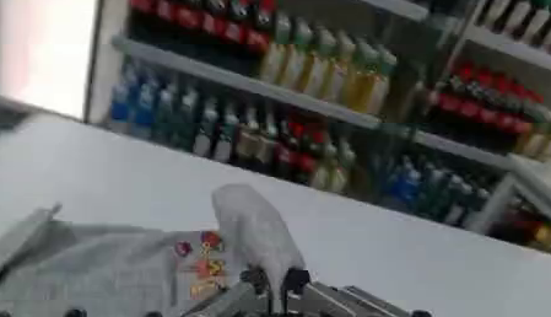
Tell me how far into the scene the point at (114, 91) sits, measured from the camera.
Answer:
1.31m
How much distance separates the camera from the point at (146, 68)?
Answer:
1.47m
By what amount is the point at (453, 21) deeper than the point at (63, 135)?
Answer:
0.66m
